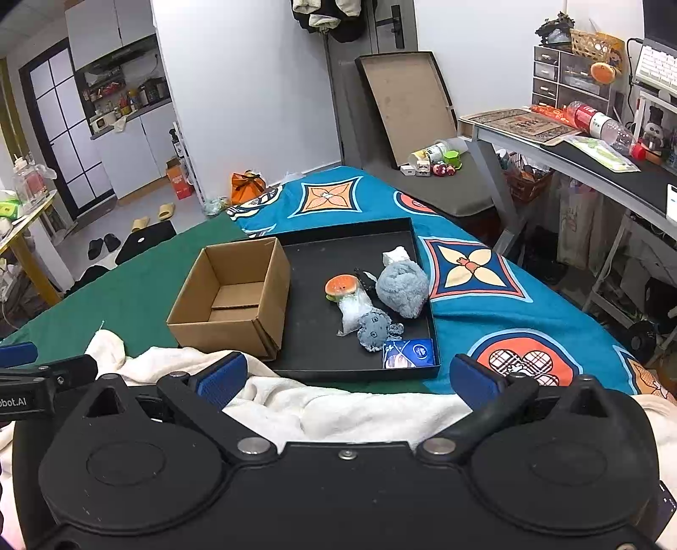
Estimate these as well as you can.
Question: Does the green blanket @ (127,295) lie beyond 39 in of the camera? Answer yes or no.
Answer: No

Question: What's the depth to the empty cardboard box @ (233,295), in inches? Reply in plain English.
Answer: From the viewpoint of this photo, the empty cardboard box @ (233,295) is 22.6 in away.

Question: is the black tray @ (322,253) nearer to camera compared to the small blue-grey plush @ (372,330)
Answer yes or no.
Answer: No

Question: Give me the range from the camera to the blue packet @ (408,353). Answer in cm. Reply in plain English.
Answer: The blue packet @ (408,353) sits 42.5 cm from the camera.

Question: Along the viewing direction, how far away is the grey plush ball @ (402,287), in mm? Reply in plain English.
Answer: The grey plush ball @ (402,287) sits 464 mm from the camera.

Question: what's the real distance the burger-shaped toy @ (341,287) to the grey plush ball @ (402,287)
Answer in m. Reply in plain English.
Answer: From the burger-shaped toy @ (341,287) to the grey plush ball @ (402,287) it is 0.110 m.

